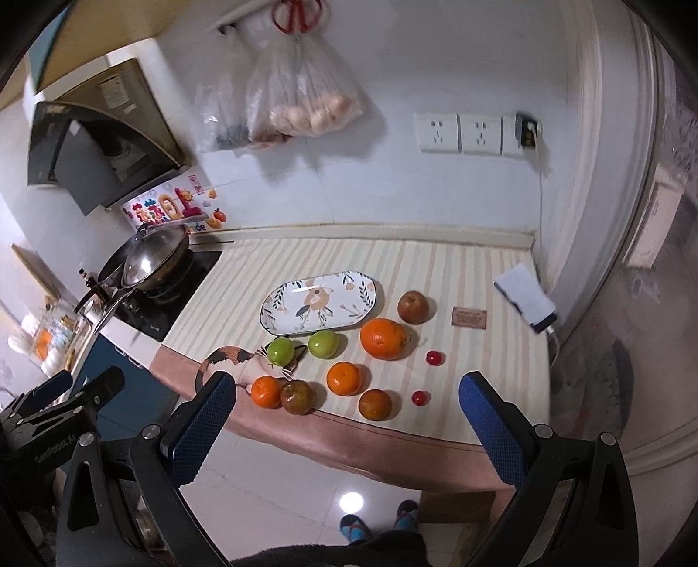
Prompt: How far is the dull orange-brown fruit at (374, 404) from where the picture was taken? In m, please.
Response: 0.400 meters

Prompt: Is the brownish-red apple small enough across to fit a 0.035 meters opening? (Y/N)
Response: N

Prompt: What's the distance to the brownish-red apple from the camera position? In m, please.
Response: 0.497 meters

Prompt: Find which of the dark mottled fruit at (298, 396) and the oval floral plate lies farther from the camera.
Response: the oval floral plate

Prompt: Depth to the small orange, please. In m, please.
Response: 0.462 meters

Prompt: From this photo, how wide is the dull orange-brown fruit at (374, 404)? In m, please.
Response: 0.056 meters

